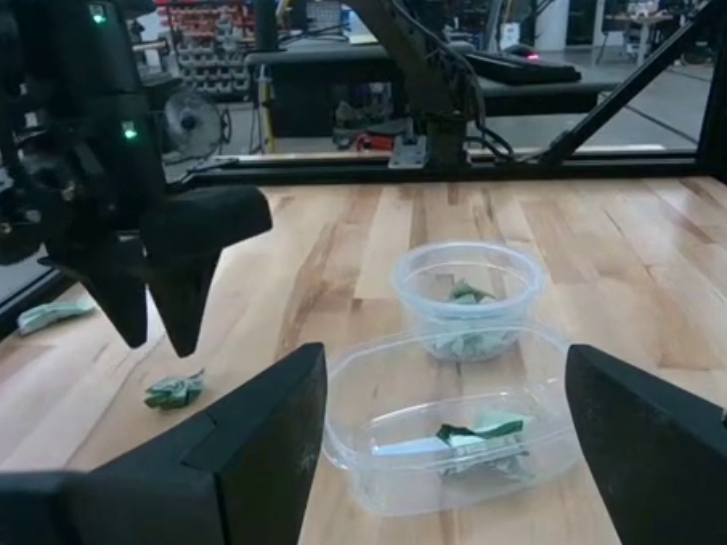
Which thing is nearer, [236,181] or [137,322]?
[137,322]

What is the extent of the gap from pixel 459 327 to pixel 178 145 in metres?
3.354

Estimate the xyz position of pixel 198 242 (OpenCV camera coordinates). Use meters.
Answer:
(-0.087, -0.016, 0.281)

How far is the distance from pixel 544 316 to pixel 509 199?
0.849 feet

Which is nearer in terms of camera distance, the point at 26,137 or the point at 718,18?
the point at 26,137

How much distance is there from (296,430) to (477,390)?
0.261 m

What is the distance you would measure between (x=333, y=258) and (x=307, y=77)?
0.664 meters

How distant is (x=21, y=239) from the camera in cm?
25.8

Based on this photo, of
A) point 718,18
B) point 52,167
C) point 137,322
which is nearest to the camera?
point 52,167

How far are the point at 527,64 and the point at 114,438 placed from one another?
940mm

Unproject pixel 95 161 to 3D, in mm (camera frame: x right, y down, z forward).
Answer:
(-139, -58, 280)

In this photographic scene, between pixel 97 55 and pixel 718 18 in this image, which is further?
pixel 718 18

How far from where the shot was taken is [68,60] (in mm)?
266

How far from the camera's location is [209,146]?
11.158 ft

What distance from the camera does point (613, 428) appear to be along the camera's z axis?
0.083 m

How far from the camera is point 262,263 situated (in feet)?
1.676

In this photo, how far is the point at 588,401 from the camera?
92 mm

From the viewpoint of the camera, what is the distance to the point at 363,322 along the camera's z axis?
406 millimetres

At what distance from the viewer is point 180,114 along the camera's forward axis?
131.17 inches

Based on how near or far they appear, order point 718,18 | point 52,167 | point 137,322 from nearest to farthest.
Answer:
1. point 52,167
2. point 137,322
3. point 718,18

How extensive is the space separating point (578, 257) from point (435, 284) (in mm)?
148

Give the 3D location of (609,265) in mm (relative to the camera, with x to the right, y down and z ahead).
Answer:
(226, -7, 461)

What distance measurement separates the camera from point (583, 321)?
1.271ft
